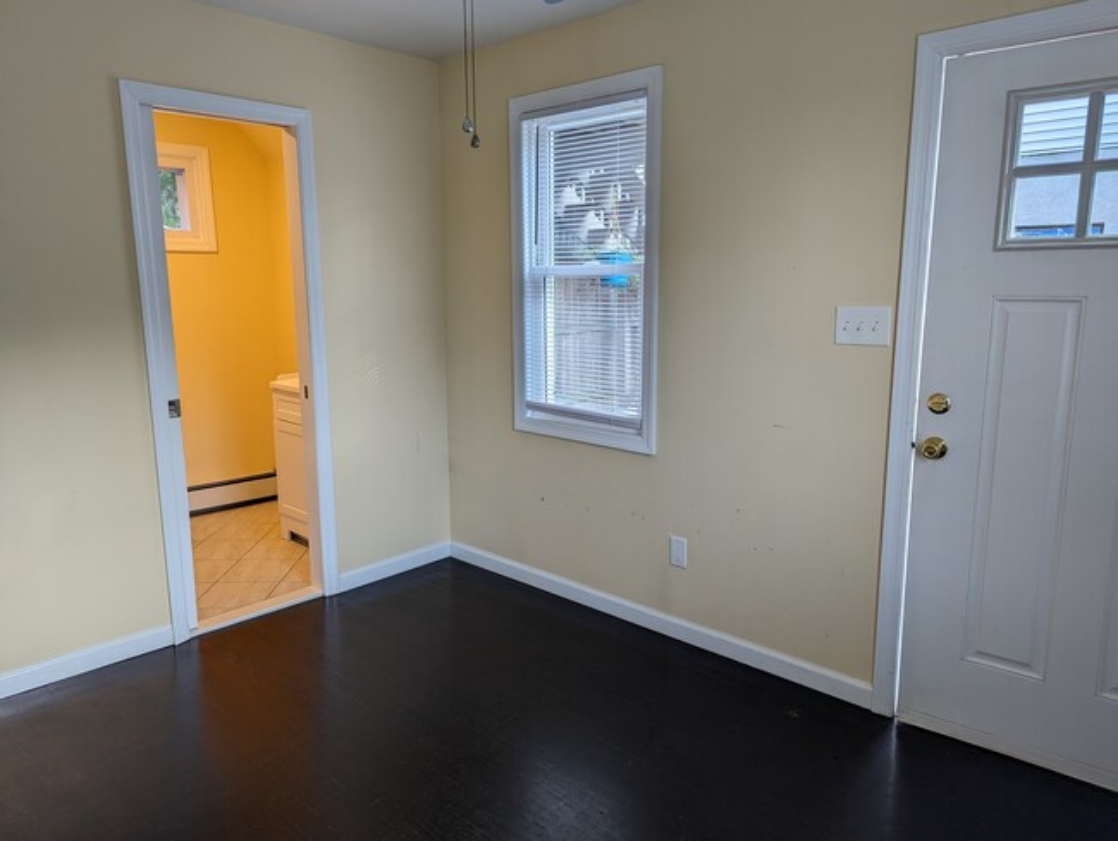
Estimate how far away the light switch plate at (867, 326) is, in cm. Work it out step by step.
Opposite edges: (834, 326), (892, 326)
True size ≈ 18.4 cm
Size in pixels = 892 - 834 = 58 px
Focal length ≈ 760 px
Distance from the camera = focal length × true size / size in pixels = 760 × 18.4 / 58 = 241.1 cm
